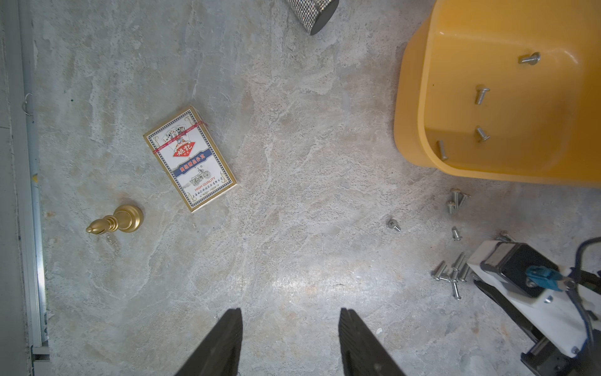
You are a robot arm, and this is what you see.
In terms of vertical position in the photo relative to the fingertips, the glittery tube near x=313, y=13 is further up.
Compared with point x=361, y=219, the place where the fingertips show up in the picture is lower.
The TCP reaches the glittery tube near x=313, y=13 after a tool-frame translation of 2 centimeters right, 14 centimeters up and 18 centimeters forward.
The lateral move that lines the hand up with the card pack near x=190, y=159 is 11 centimeters left.
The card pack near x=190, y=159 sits 22 centimeters from the camera.
